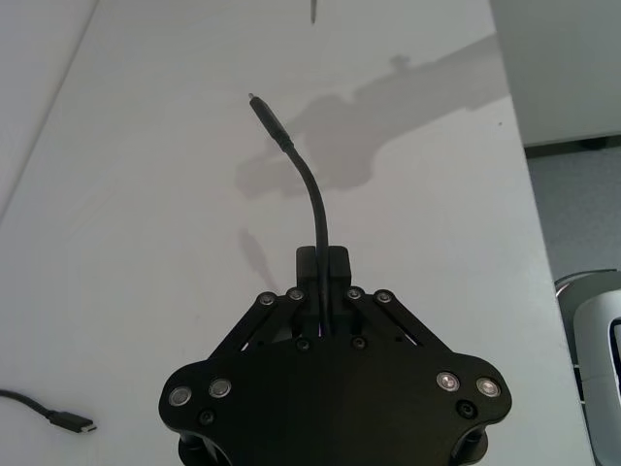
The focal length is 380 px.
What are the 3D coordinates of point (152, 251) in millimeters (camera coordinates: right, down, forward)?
(-158, 17, 383)

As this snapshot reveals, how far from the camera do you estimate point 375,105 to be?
341 mm

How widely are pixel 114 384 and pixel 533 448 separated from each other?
0.319m

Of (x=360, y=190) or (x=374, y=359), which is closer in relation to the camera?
(x=374, y=359)

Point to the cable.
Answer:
(314, 204)

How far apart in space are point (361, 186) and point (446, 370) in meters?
0.221

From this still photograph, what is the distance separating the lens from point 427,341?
0.127m

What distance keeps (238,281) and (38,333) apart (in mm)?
219

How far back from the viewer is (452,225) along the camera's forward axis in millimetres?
272

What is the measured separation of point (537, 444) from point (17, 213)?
57.3 cm

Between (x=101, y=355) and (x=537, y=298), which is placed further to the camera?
(x=101, y=355)

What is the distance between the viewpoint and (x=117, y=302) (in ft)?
1.220

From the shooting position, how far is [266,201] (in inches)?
13.69

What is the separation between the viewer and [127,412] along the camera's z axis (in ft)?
1.036

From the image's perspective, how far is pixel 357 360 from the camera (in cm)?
10.7

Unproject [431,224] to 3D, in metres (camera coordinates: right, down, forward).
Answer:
(0.089, -0.007, 0.278)

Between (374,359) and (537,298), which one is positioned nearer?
(374,359)

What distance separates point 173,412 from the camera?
0.315 feet
